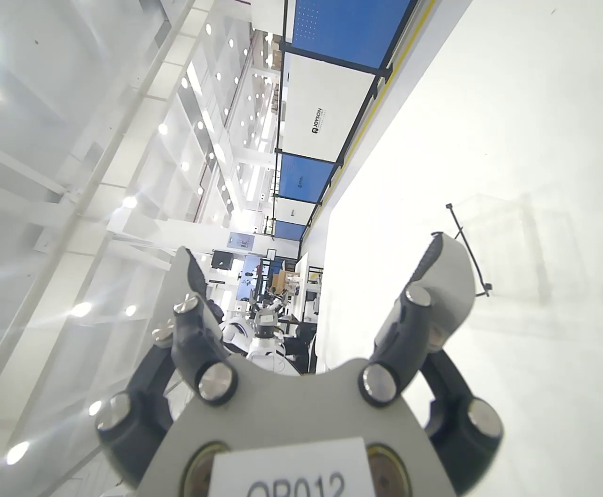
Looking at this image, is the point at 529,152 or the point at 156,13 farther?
the point at 156,13

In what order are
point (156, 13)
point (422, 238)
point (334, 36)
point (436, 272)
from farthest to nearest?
point (156, 13), point (334, 36), point (422, 238), point (436, 272)

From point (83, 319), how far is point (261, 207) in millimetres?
4138

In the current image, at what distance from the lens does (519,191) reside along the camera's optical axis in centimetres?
19.5

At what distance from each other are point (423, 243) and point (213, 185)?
6.415 m

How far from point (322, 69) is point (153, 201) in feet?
13.554

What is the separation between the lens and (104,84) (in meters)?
3.185

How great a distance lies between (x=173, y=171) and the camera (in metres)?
4.657

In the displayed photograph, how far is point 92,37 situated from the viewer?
287.5cm

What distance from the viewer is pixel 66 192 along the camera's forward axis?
2.967m

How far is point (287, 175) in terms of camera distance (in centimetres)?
365.2

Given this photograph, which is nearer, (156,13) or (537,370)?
(537,370)

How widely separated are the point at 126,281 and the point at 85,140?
2.485 m

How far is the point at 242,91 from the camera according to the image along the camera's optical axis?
224.21 inches

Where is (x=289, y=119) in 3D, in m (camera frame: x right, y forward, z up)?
(-0.202, 2.730, 1.529)

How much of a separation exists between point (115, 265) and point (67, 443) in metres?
2.700

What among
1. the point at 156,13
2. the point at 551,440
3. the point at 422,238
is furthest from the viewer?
the point at 156,13

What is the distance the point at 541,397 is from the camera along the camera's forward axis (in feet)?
0.506

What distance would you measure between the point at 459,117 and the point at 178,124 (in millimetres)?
5667

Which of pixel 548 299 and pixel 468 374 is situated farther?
pixel 468 374

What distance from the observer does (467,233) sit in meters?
0.242

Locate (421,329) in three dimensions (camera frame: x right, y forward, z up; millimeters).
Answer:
(38, 70, -30)

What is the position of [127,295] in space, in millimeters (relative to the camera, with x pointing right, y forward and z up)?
(-3490, 4099, -1120)
